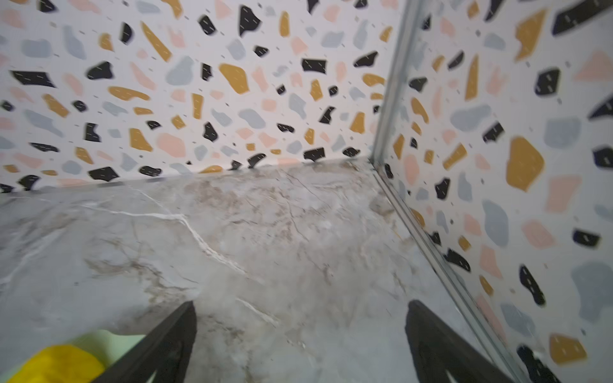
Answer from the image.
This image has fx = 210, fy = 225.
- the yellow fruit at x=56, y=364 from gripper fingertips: 252 mm
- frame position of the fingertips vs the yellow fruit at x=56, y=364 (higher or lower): higher
